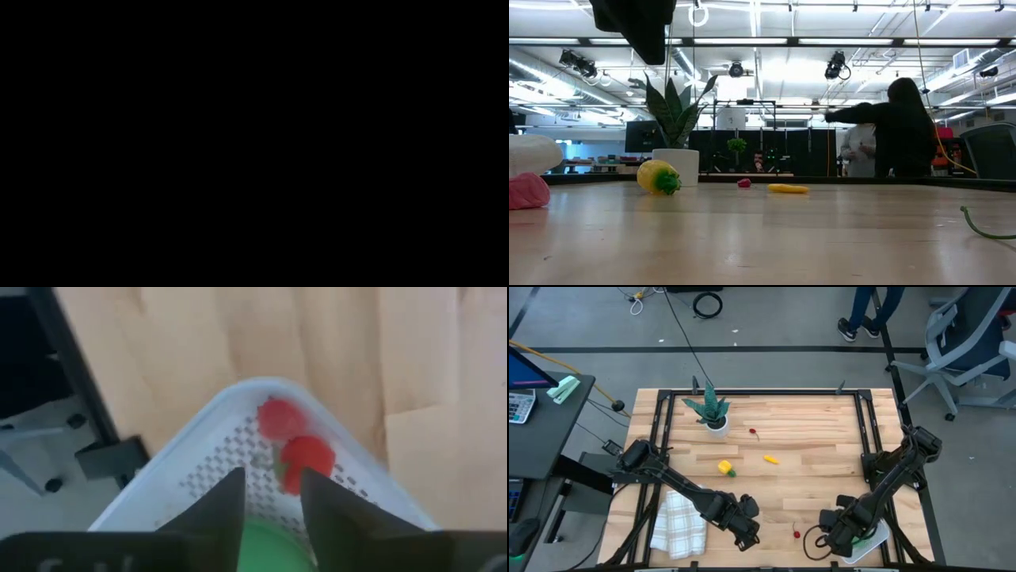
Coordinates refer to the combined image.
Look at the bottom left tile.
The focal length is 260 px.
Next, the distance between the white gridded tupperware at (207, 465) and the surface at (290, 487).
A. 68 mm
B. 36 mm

A.

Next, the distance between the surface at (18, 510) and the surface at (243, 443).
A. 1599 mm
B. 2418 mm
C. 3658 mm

A.

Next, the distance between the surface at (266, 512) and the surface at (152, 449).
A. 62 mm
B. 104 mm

B.

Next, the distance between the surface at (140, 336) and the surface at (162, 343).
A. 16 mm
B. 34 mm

A.

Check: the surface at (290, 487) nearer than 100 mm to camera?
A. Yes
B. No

B.

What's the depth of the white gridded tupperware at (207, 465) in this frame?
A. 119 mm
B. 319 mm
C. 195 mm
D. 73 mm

C.

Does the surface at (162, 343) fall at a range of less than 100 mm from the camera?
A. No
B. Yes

A.

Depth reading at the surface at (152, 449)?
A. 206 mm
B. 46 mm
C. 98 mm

A.

